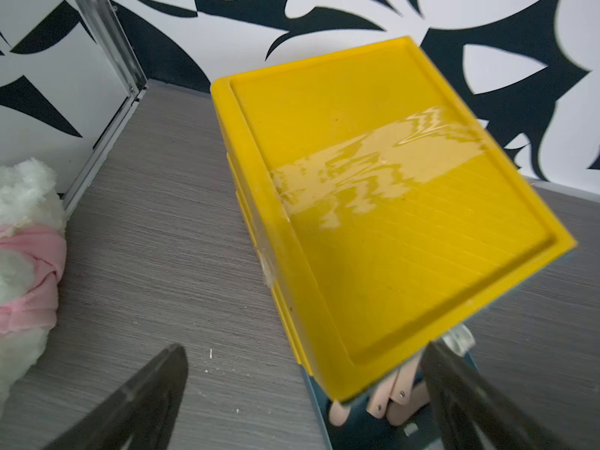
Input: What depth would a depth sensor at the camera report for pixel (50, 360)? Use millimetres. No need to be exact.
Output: about 295 millimeters
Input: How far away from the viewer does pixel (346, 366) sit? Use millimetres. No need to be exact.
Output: about 120 millimeters
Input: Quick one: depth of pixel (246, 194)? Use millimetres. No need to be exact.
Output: about 183 millimeters
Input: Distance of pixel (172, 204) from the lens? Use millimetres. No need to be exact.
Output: about 381 millimeters
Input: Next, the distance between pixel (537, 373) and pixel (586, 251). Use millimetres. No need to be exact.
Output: about 242 millimeters
